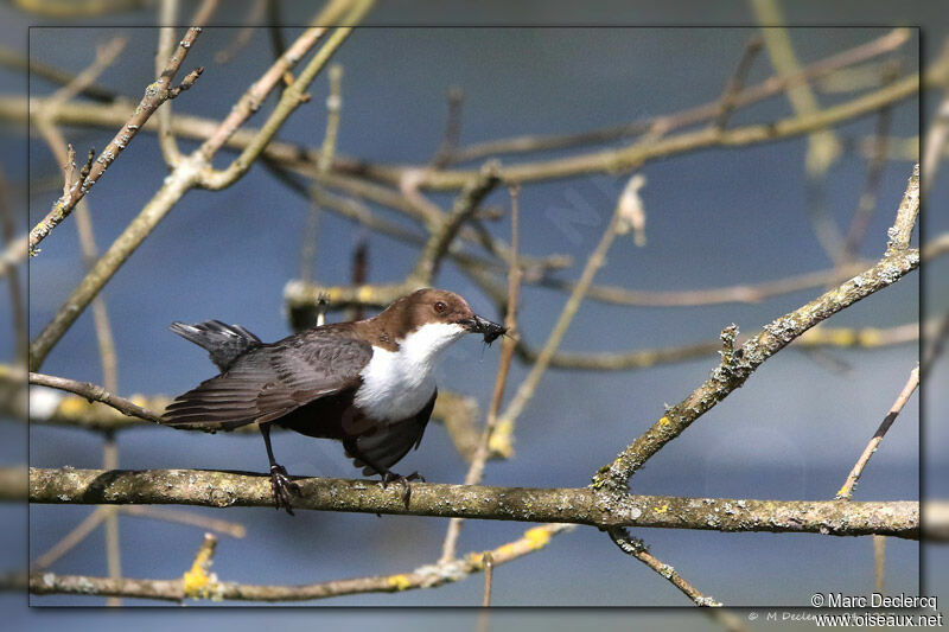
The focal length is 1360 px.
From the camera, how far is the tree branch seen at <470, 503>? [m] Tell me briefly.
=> Maybe 0.583 m.
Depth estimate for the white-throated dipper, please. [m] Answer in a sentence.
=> The camera is 0.660 m from the white-throated dipper.
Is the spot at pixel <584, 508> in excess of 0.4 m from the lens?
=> Yes.
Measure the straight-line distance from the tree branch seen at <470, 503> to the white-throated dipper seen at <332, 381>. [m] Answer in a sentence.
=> My estimate is 0.114 m.
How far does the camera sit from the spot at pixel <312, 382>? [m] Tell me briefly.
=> Around 0.657 m.
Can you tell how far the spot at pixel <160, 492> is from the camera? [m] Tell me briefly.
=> 0.598 m.
